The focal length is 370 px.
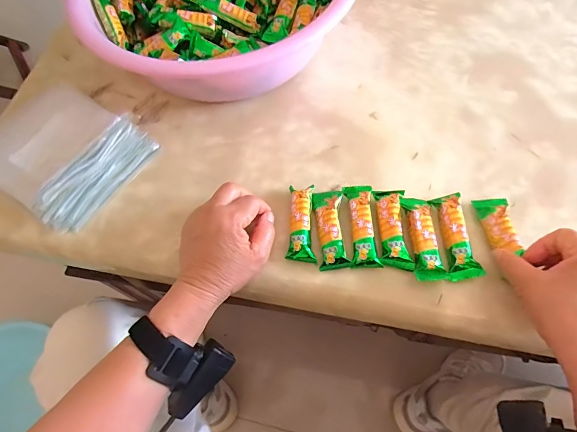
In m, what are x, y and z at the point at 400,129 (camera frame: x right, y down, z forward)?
(0.135, -0.104, 0.448)

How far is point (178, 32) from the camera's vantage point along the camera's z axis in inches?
17.78

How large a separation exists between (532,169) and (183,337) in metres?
0.40

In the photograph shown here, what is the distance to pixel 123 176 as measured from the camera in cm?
43.0

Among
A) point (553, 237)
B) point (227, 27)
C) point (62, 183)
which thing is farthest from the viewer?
point (227, 27)

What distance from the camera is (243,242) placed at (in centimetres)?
34.8

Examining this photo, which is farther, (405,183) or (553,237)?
(405,183)

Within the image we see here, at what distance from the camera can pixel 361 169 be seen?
1.412ft

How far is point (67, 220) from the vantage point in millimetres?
394

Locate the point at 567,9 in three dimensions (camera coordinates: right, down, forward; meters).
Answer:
(0.395, -0.292, 0.525)

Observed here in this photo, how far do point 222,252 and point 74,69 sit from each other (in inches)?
14.61

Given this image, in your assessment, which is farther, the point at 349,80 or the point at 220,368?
the point at 349,80

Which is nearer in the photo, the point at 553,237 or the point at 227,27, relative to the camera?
the point at 553,237

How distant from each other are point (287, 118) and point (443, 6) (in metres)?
0.30

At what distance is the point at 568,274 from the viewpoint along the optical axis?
291mm

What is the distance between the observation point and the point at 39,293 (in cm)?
104.7

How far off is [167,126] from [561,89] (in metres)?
0.49

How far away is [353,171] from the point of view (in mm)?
430

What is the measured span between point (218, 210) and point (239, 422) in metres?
0.58

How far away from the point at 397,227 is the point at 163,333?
0.781 ft

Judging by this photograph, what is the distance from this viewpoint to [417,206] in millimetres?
387

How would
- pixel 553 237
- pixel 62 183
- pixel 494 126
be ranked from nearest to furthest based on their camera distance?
pixel 553 237 → pixel 62 183 → pixel 494 126

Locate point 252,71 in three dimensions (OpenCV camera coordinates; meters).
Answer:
(-0.039, -0.158, 0.404)
